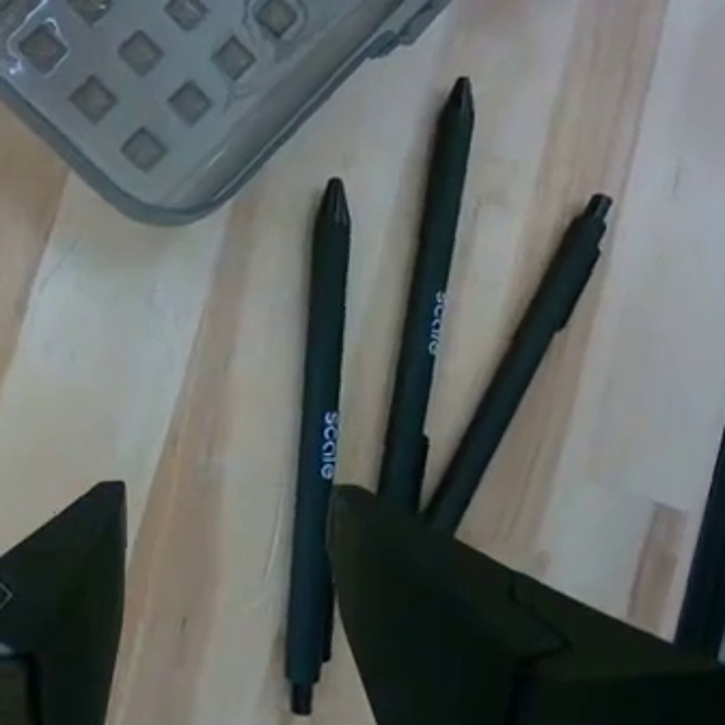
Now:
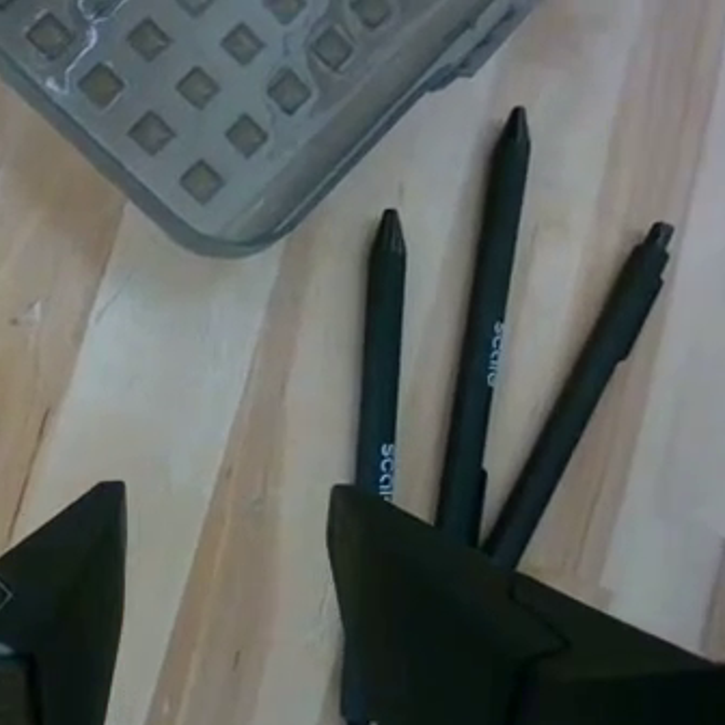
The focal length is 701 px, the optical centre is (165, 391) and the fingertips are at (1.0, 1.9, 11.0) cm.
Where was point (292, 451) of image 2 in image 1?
[237, 420]
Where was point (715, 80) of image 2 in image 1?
[654, 54]
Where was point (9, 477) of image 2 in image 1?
out of view
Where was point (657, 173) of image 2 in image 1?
[596, 145]
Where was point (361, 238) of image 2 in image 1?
[305, 208]
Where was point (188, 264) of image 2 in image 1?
[132, 232]
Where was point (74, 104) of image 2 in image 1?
[14, 68]
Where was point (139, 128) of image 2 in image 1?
[80, 94]
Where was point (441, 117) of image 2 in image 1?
[385, 85]
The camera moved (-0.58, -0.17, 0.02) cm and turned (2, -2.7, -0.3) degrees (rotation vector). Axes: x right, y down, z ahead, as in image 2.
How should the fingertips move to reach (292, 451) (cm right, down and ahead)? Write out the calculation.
In image 1: (237, 420)
Lens distortion: small, but the point shifts too little to triangulate reliably
Depth by eye ≈ 18.9 cm
Right of the camera = (x − centre x) × depth / focal length = (292 − 165) × 18.9 / 701 = 3.4 cm
Down from the camera = (y − centre y) × depth / focal length = (451 − 391) × 18.9 / 701 = 1.6 cm
Offset = (right, down, depth) − fingertips = (3.4, 1.6, 18.9) − (1.0, 1.9, 11.0) = (2.4, -0.3, 7.9) cm
Would closing now pinch that exact spot? no
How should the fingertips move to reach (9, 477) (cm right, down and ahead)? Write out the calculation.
In image 1: out of view, so can't triangulate
Depth by eye ≈ 17.3 cm
Right of the camera = (x − centre x) × depth / focal length = (9 − 165) × 17.3 / 701 = -3.8 cm
Down from the camera = (y − centre y) × depth / focal length = (477 − 391) × 17.3 / 701 = 2.1 cm
Offset = (right, down, depth) − fingertips = (-3.8, 2.1, 17.3) − (1.0, 1.9, 11.0) = (-4.8, 0.2, 6.3) cm
Would closing now pinch that exact spot? no
